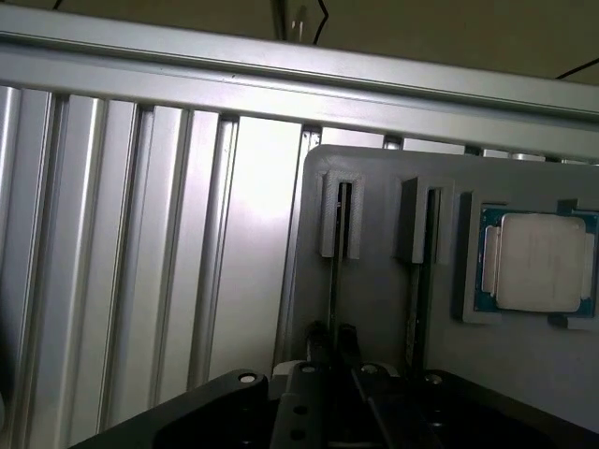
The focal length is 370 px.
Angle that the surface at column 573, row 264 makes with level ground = 2 degrees
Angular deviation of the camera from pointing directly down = 2 degrees
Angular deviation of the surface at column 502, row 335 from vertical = 89 degrees
